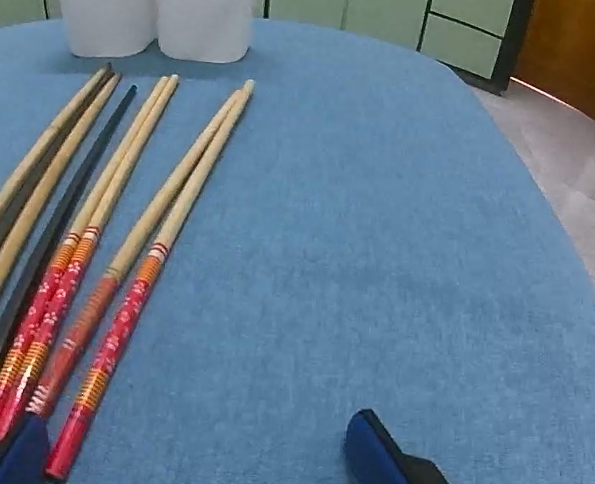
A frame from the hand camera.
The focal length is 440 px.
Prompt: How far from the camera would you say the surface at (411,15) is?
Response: 1.780 m.

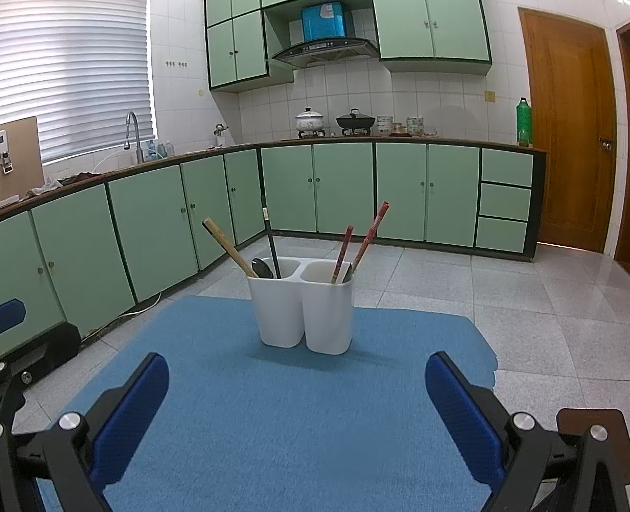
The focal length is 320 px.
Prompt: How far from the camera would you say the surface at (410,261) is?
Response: 1.980 m.

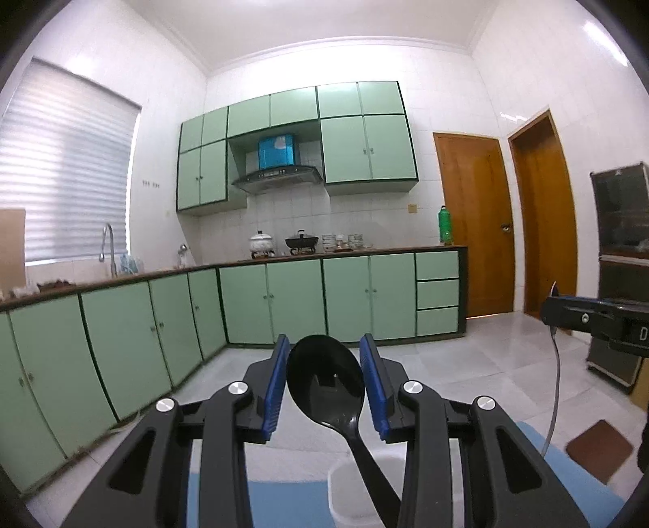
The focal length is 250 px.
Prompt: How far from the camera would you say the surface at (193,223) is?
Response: 2.479 m.

